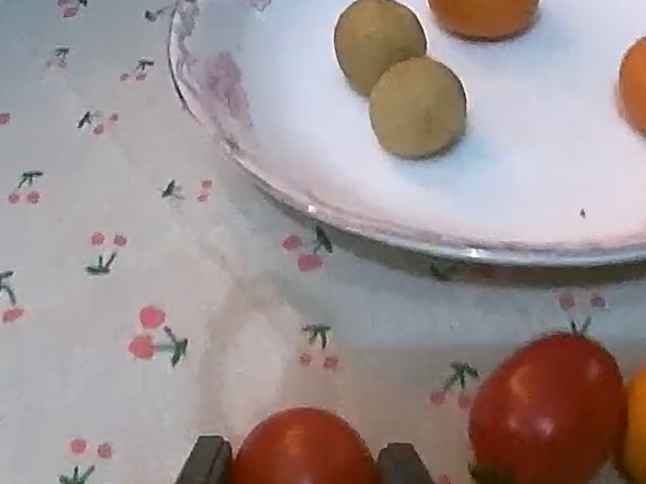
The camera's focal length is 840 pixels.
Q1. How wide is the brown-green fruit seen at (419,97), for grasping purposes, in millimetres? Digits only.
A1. 24

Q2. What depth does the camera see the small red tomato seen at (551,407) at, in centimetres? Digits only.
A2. 15

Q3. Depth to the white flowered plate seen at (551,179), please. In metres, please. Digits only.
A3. 0.21

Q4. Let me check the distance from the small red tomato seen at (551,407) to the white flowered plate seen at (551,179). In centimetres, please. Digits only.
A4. 8

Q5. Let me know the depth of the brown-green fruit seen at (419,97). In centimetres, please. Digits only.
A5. 20

